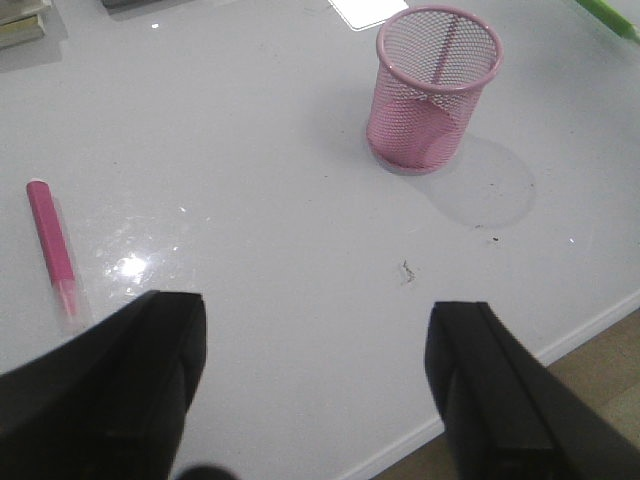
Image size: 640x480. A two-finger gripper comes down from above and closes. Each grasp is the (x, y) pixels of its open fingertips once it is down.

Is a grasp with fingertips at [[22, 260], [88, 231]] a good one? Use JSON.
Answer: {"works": true}

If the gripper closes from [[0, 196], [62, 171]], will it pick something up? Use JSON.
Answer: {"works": false, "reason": "slips"}

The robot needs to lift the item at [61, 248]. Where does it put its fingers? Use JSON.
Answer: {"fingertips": [[27, 250], [80, 230]]}

